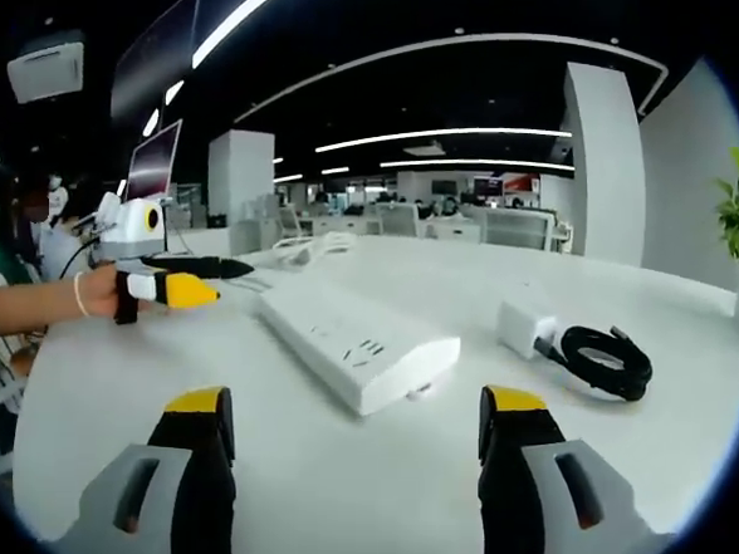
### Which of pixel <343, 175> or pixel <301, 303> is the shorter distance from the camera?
pixel <301, 303>

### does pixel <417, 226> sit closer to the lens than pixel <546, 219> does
no

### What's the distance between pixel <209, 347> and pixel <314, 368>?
Just about 0.4 ft.

